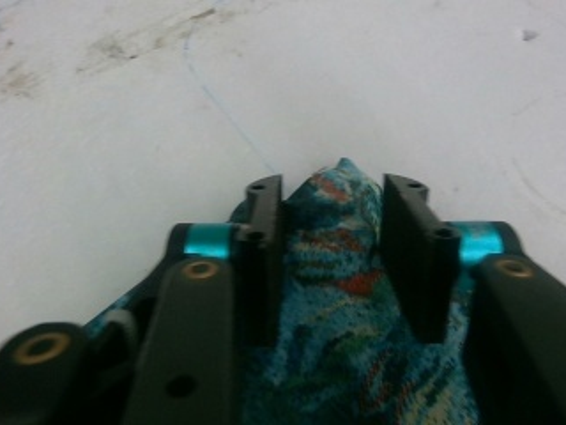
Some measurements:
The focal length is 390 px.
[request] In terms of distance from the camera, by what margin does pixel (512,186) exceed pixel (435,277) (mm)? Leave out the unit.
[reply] 44
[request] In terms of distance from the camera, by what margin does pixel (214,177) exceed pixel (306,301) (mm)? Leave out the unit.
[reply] 38
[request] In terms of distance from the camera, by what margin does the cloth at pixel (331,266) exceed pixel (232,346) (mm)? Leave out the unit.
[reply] 35
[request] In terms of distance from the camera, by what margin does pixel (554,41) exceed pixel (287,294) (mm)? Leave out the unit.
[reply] 54
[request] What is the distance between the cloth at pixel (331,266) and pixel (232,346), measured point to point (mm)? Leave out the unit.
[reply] 40
